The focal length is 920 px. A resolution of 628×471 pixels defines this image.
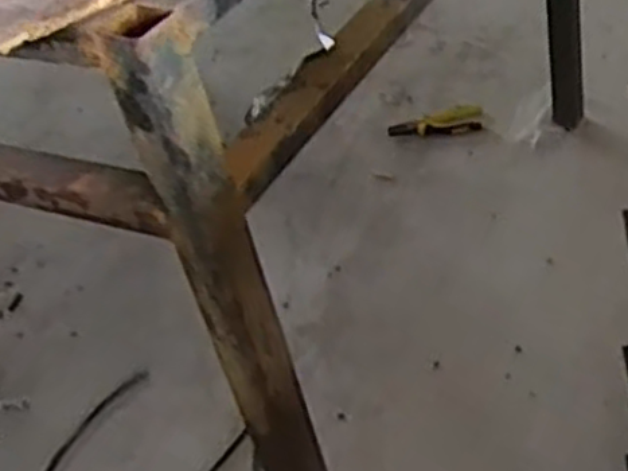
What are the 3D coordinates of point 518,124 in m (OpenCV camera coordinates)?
(0.384, -0.208, 1.686)

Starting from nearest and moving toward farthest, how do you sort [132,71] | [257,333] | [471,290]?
[132,71] < [257,333] < [471,290]

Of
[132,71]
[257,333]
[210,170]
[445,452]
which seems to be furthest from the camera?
[445,452]

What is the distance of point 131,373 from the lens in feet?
4.591

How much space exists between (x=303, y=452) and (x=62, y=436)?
19.52 inches

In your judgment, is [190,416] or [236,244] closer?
[236,244]

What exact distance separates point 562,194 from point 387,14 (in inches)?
26.60

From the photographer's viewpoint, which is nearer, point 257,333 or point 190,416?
point 257,333

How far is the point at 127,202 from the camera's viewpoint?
803 mm

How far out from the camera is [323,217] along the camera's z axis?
161.9 centimetres

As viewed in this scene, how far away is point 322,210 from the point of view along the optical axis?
163.5 centimetres

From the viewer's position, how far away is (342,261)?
1.522 m

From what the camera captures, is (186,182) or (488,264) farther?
(488,264)

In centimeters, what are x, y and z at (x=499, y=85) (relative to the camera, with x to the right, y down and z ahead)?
(36.3, -29.3, 175.6)

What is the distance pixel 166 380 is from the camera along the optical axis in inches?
54.30

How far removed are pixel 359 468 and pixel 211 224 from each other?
56.2 cm

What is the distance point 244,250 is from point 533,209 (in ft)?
2.700

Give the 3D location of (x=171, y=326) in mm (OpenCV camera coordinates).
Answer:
(-208, 132, 1404)

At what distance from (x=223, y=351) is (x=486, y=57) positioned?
1.100 m

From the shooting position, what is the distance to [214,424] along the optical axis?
4.253 feet

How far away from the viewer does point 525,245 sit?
1459 millimetres

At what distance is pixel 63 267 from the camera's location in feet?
5.328

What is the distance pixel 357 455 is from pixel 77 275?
0.612 m
